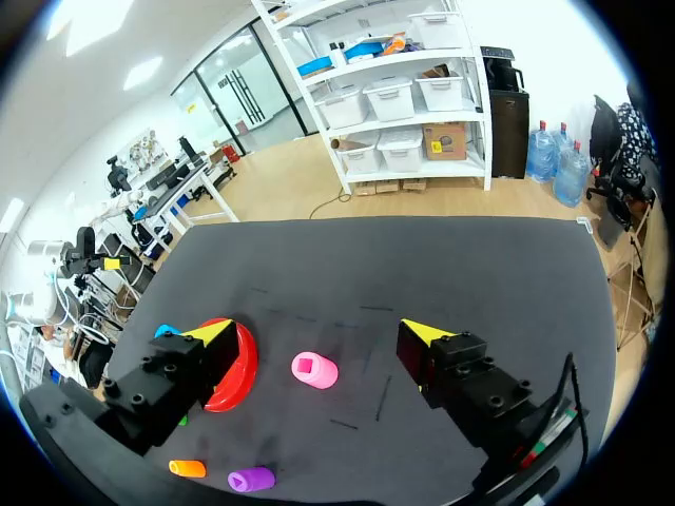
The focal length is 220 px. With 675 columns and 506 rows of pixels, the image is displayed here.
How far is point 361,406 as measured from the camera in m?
0.209

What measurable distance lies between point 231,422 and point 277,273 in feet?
0.925

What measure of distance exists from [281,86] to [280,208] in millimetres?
2311

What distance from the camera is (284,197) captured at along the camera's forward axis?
2.123 meters

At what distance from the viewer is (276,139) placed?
12.019 ft

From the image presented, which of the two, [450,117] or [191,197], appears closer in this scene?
[450,117]

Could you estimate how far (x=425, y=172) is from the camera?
133.8cm

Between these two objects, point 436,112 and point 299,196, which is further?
point 299,196

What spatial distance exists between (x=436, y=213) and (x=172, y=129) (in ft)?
17.509

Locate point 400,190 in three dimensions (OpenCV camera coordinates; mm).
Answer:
(548, -411, 1532)

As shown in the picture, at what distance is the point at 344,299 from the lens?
1.056 feet

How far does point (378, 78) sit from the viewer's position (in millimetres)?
1274

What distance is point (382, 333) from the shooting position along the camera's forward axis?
0.265 meters

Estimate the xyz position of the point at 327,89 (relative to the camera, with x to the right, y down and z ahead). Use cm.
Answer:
(1.9, -124.9, 145.0)

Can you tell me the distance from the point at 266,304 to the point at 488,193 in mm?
1525

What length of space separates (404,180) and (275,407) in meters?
1.560

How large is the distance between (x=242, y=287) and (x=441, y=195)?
4.567 feet

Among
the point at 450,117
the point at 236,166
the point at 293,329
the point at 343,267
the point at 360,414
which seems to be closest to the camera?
the point at 360,414

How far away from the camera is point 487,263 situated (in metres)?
0.261

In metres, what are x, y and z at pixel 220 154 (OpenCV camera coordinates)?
(-1.888, -1.672, 3.493)

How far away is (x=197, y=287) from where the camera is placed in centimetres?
48.5

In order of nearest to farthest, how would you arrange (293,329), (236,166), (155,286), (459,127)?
(293,329), (155,286), (459,127), (236,166)

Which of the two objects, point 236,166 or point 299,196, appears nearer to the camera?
point 299,196
